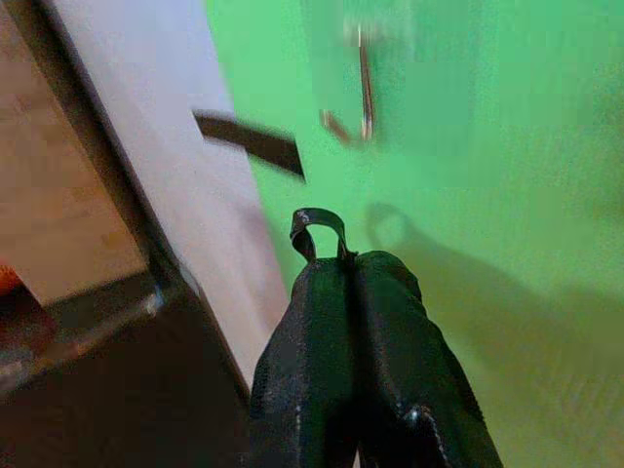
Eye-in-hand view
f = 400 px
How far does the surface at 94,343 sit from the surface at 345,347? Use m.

About 0.552 m.

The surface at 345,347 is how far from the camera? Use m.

About 0.065 m.

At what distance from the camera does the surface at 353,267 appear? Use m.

About 0.094 m.

